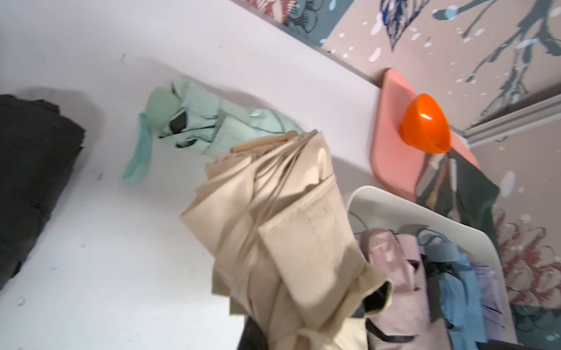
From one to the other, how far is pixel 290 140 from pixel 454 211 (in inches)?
21.95

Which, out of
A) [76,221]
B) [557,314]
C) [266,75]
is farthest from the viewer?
[557,314]

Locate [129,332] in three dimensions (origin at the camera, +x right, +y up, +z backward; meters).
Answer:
(-0.119, -0.117, -0.194)

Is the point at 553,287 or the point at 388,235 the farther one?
the point at 553,287

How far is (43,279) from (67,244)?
0.081 ft

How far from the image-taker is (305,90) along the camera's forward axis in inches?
15.24

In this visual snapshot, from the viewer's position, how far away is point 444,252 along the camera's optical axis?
0.358 meters

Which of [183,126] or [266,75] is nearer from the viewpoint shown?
[183,126]

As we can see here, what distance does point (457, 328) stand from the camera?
33.4 centimetres

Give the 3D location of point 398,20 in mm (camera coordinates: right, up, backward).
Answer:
(213, 262, -452)

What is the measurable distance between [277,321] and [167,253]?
0.181 meters

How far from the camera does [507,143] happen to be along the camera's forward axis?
2.260 ft

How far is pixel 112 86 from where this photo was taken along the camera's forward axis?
0.235m

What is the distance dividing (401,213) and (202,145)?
0.287 metres

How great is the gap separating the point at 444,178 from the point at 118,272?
1.988 ft

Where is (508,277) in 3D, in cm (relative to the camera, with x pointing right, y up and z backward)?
(58.0, -24.5, -63.5)

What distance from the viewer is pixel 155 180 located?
234mm

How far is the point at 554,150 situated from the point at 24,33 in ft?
3.191

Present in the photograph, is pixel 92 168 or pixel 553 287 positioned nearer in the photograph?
pixel 92 168

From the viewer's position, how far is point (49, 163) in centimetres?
16.3

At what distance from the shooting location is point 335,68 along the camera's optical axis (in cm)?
44.6

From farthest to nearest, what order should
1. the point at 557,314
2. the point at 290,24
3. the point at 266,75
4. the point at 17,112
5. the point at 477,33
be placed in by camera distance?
the point at 557,314 → the point at 477,33 → the point at 290,24 → the point at 266,75 → the point at 17,112

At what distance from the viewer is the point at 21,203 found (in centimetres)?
15.1
